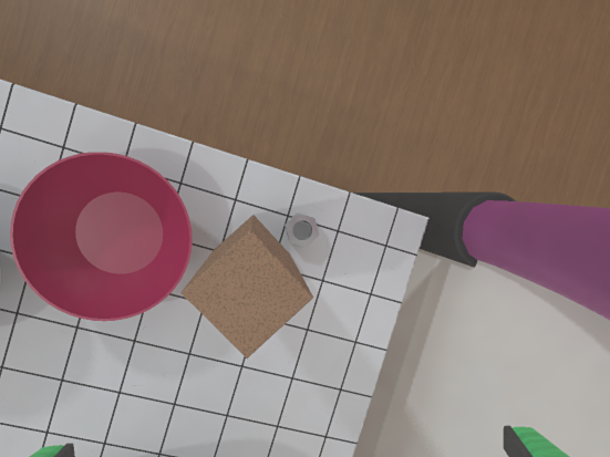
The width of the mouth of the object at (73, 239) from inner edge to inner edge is 0.15 meters.
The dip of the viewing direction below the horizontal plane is 83°.
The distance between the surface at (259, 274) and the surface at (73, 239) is 0.28 meters.
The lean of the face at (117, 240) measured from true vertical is 90°.
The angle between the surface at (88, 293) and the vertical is 35°.
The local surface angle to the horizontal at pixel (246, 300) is 0°.
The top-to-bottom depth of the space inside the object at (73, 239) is 0.05 meters.
